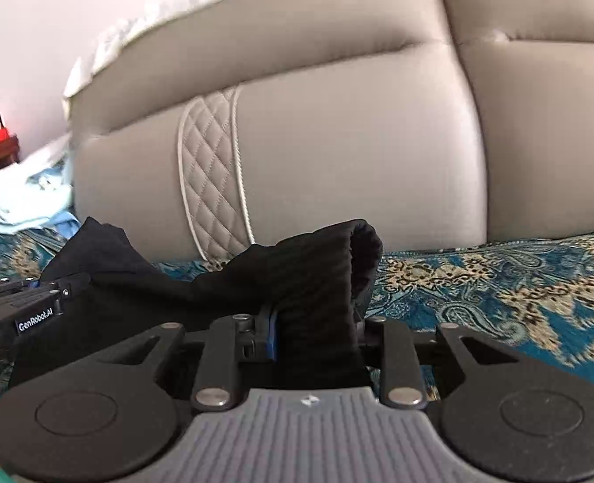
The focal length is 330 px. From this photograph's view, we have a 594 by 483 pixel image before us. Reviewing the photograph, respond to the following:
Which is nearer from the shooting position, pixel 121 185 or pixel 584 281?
pixel 584 281

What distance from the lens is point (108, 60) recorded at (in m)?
0.44

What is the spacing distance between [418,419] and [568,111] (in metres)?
0.42

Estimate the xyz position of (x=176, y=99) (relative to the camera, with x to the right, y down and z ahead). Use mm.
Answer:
(-184, -211, 442)

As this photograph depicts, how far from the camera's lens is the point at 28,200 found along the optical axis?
1.611 ft

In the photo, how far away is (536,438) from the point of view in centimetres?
3.8

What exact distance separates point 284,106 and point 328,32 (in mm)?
120

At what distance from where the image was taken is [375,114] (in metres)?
0.34

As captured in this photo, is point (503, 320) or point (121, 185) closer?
point (503, 320)

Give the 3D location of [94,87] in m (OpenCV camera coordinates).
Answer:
(-0.370, -0.269, 0.468)

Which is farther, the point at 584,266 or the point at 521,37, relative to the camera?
the point at 521,37

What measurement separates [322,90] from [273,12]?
139mm

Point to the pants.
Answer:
(314,276)

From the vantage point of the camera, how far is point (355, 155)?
0.36 meters

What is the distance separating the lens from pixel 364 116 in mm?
347

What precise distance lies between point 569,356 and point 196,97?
51.6cm

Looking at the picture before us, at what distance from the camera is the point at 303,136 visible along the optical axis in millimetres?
365

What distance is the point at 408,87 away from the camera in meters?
0.33
